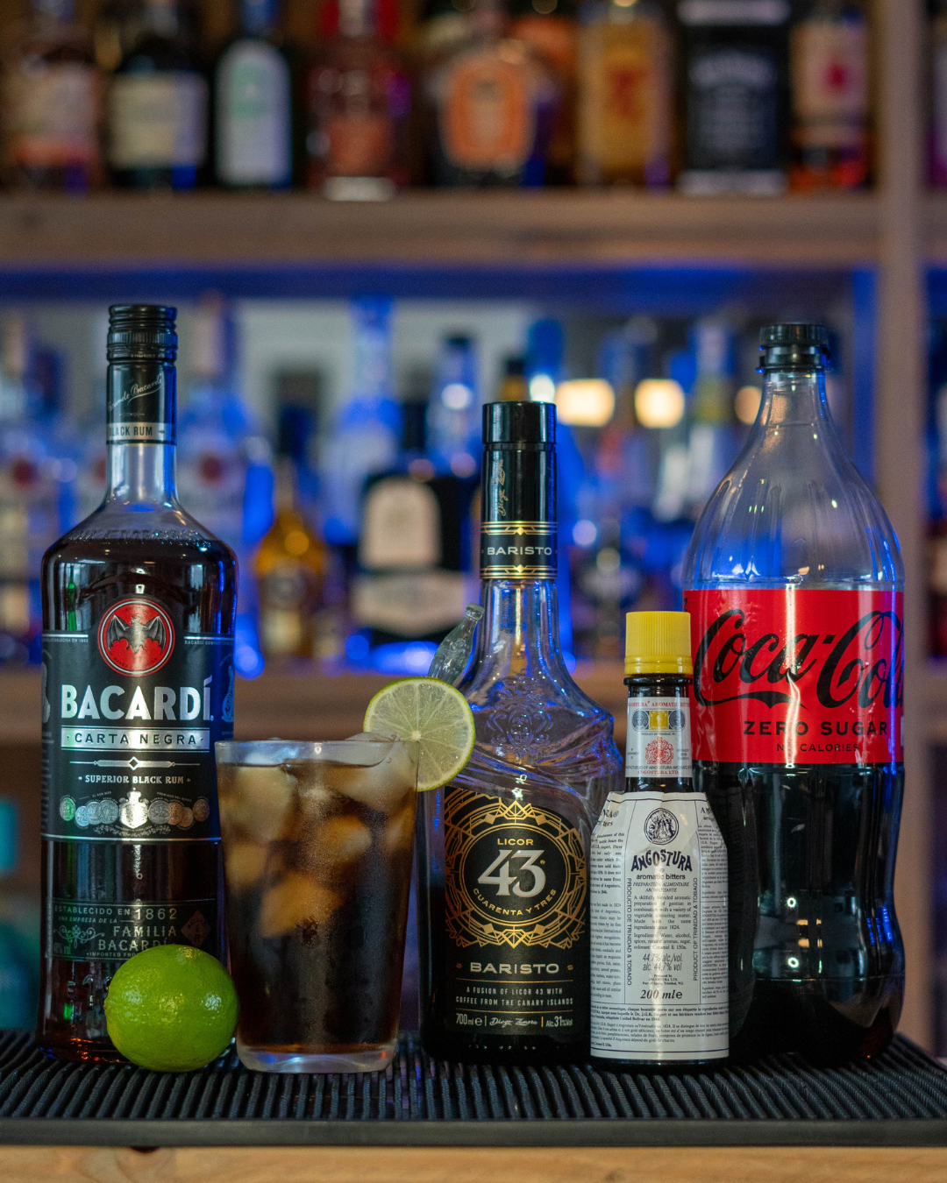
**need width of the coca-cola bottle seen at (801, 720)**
9 cm

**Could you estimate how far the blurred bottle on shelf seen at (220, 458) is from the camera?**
178 cm

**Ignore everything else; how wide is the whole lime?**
5 cm

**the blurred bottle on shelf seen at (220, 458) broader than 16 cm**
No

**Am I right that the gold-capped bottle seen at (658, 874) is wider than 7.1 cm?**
No

